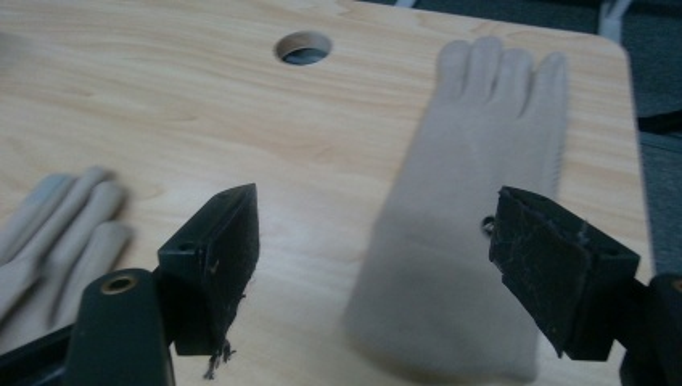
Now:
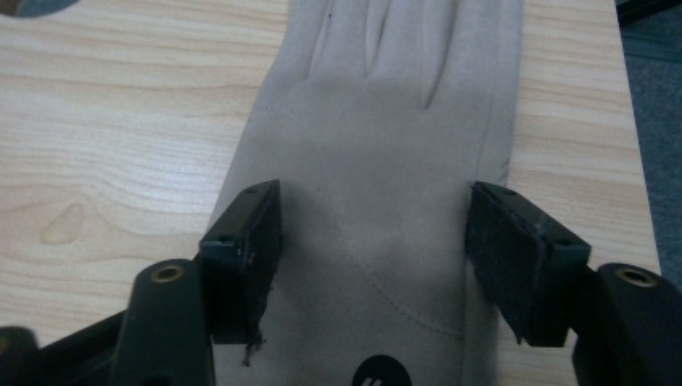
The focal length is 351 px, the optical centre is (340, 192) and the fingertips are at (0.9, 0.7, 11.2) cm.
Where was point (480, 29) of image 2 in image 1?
[545, 87]
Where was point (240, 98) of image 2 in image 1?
[411, 111]
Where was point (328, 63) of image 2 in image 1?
[466, 95]
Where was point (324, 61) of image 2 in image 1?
[464, 94]
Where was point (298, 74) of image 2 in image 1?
[449, 98]
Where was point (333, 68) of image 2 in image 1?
[469, 97]
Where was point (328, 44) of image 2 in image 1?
[467, 87]
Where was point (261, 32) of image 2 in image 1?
[420, 82]
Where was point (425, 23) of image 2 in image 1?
[516, 83]
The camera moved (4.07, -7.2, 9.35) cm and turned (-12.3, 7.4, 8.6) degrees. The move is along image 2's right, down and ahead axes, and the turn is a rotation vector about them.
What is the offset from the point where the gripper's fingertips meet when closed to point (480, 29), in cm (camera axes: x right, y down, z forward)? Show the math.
In image 1: (545, 87)
Lens distortion: small
With the camera's turn undone = (545, 87) rotated by (12.3, -7.4, -8.6) degrees = (481, -20)
Disparity in y = -20 - 29 = -49 px
Pixels from centre = -20 - 192 = -212 px
Depth = (focal length × move down - pixels from centre × move ahead) / disparity = (351 × (-7.2) - (-212) × 9.35) / (-49) = (-2527.2 - (-1982.2)) / (-49) = -545 / (-49) = 11.1 cm
Right of the camera = (x - centre x) × depth / focal length = (480 - 340) × 11.1 / 351 = 4.4 cm
Down from the camera = (y - centre y) × depth / focal length = (29 - 192) × 11.1 / 351 = -5.2 cm
Offset = (right, down, depth) - fingertips = (4.4, -5.2, 11.1) - (0.9, 0.7, 11.2) = (3.5, -5.9, -0.1) cm
Between the fingers? no
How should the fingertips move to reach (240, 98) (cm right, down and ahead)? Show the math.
In image 1: (411, 111)
Lens distortion: small
With the camera's turn undone = (411, 111) rotated by (12.3, -7.4, -8.6) degrees = (349, 21)
Disparity in x = 349 - 240 = 109 px
Pixels from centre = 349 - 340 = 9 px
Depth = (focal length × move right - pixels from centre × move ahead) / disparity = (351 × 4.07 - 9 × 9.35) / 109 = (1428.57 - 84.15) / 109 = 1344.42 / 109 = 12.3 cm
Right of the camera = (x - centre x) × depth / focal length = (240 - 340) × 12.3 / 351 = -3.5 cm
Down from the camera = (y - centre y) × depth / focal length = (98 - 192) × 12.3 / 351 = -3.3 cm
Offset = (right, down, depth) - fingertips = (-3.5, -3.3, 12.3) - (0.9, 0.7, 11.2) = (-4.4, -4.0, 1.1) cm
Between the fingers? no
